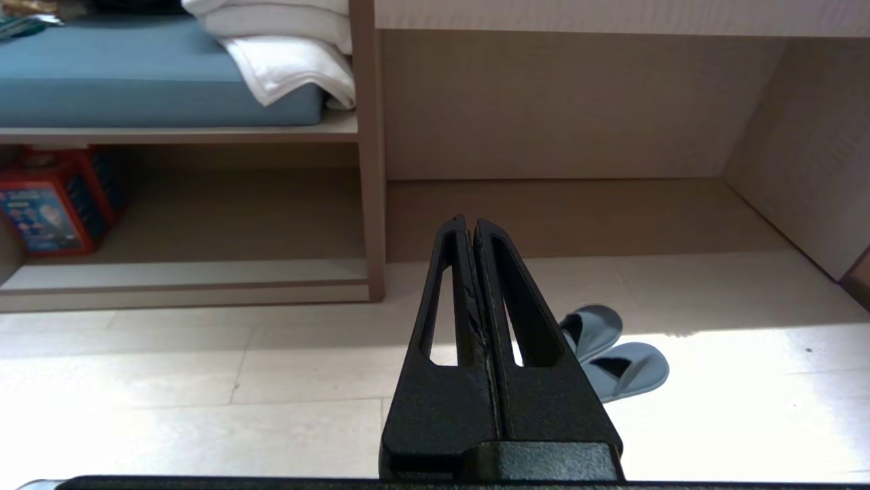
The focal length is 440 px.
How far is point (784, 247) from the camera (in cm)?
123.1
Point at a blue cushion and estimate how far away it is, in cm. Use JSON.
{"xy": [131, 70], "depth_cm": 71.5}
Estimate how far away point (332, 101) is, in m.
0.791
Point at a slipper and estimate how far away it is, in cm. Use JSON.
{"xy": [629, 369], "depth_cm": 86.4}
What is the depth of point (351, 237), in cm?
109.2
